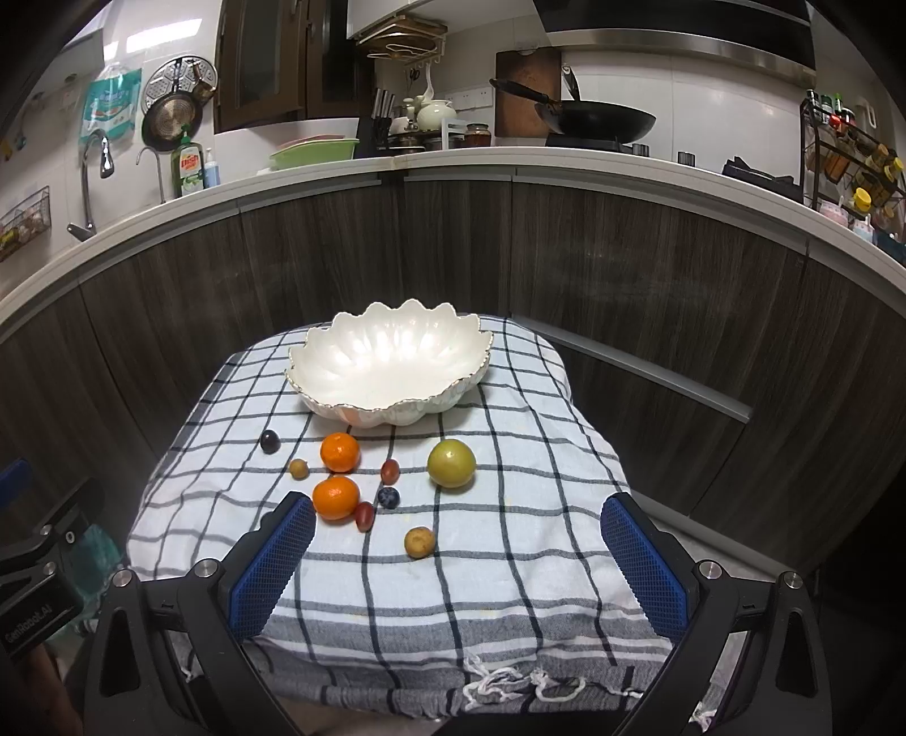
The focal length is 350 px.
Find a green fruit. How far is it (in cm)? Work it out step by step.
Pixel: (451, 463)
Edges: (451, 439), (451, 490)
Size in the image = 490 − 439 = 51 px
True size ≈ 4.9 cm
Distance = focal length × true size ÷ size in the image = 350 × 4.9 ÷ 51 = 33.6 cm
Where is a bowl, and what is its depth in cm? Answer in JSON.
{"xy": [391, 362], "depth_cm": 53.4}
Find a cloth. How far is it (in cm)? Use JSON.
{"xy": [509, 566], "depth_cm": 26.1}
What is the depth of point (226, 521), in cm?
28.5
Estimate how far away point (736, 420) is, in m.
0.51
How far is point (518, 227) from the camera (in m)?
0.67
